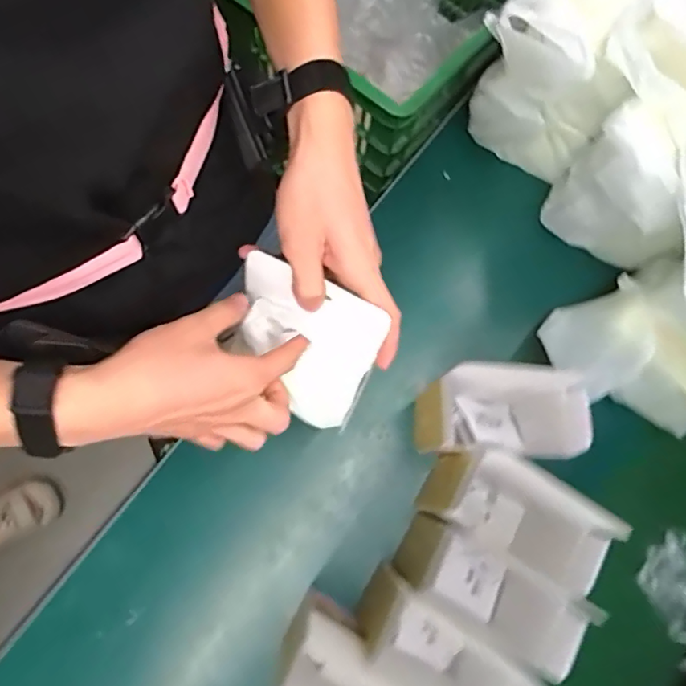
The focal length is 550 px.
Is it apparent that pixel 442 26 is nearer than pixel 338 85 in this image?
No

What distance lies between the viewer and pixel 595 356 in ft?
1.933

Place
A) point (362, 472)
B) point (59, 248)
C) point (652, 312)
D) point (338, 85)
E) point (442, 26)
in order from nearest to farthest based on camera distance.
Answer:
point (59, 248)
point (338, 85)
point (652, 312)
point (362, 472)
point (442, 26)

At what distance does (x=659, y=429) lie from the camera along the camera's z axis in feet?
2.329

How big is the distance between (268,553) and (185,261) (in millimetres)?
372

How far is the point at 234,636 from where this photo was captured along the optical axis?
0.613 meters

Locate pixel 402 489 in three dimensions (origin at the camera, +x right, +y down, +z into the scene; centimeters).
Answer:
(7.1, 17.6, 66.8)

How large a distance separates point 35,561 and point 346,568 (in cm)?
120.1

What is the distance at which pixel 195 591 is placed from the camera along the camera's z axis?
65.0 cm

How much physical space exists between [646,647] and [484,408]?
32.1 cm

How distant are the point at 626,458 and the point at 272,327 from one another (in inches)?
20.21

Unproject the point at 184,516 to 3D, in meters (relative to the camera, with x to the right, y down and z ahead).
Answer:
(-0.199, 0.216, 0.685)

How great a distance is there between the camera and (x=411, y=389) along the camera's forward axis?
0.696m

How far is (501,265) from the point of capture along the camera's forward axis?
0.730 metres

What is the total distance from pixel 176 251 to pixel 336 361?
16.0cm

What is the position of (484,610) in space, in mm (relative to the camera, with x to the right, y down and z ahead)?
(154, 291, 613)

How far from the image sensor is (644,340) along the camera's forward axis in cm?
59.5

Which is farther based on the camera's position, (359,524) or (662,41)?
(359,524)

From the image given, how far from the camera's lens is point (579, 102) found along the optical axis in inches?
24.02

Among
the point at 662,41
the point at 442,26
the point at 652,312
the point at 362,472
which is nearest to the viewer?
the point at 662,41

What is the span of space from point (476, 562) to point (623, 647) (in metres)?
0.206

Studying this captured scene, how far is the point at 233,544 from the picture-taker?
2.157 feet
